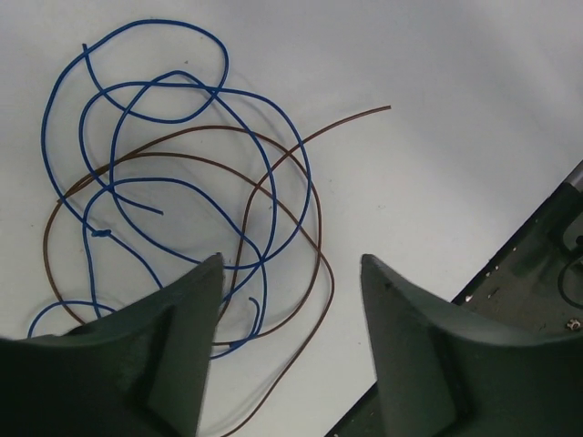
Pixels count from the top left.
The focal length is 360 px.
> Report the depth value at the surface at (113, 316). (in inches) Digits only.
3.4
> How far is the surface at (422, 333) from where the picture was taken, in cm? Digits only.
8.0
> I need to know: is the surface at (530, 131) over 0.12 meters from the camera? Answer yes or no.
Yes
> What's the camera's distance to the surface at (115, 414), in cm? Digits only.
6.5
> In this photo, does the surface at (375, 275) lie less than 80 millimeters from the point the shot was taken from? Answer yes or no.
No
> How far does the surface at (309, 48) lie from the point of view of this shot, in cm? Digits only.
18.8
